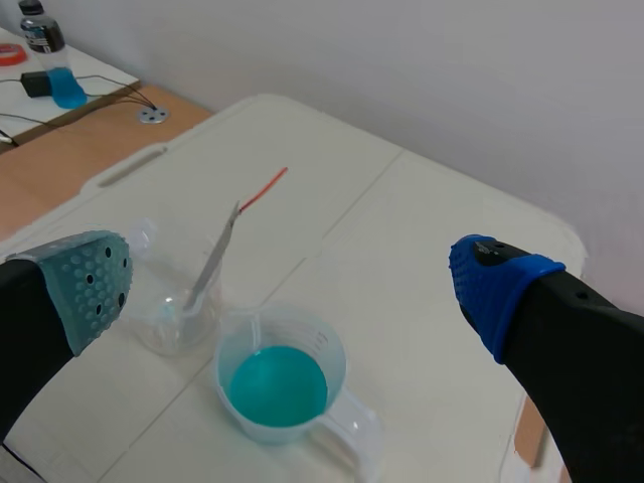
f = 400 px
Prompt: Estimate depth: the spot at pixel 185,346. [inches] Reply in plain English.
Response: The spot at pixel 185,346 appears at a camera distance of 14.3 in.

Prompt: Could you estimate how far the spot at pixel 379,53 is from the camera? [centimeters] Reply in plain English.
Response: The depth of the spot at pixel 379,53 is 66.9 cm.

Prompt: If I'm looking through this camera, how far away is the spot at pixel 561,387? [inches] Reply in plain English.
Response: From the viewpoint of this photo, the spot at pixel 561,387 is 3.0 in away.

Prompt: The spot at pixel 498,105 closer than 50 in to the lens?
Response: yes

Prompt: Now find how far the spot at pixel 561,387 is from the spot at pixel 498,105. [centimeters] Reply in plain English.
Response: Measured point to point, the spot at pixel 498,105 and the spot at pixel 561,387 are 63.7 cm apart.

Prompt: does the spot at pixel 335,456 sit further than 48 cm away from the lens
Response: no

